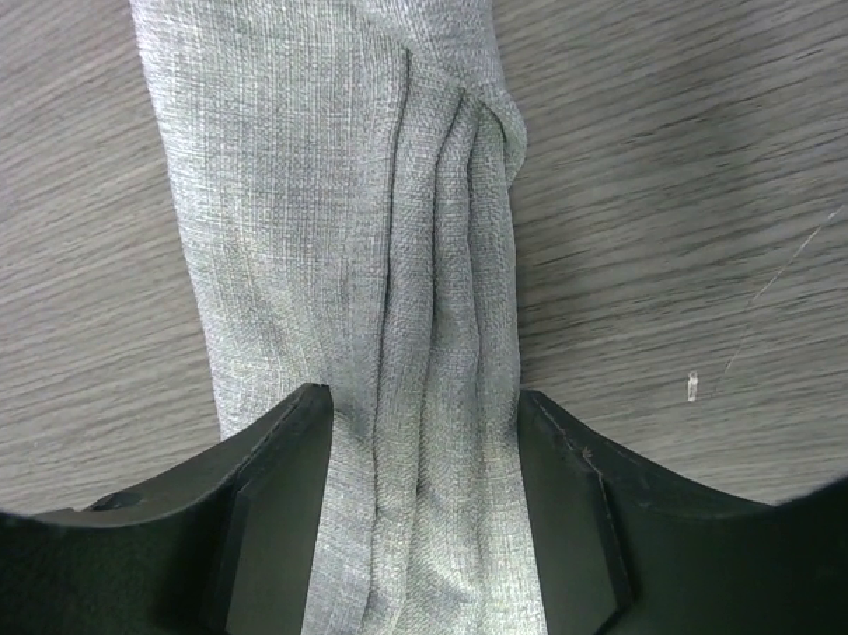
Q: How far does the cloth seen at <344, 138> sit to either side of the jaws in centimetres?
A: Something like 1.9 centimeters to the left.
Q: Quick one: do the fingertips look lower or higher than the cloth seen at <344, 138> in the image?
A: In the image, the fingertips appear lower than the cloth seen at <344, 138>.
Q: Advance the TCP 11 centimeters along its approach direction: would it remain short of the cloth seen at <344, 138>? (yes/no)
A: No.
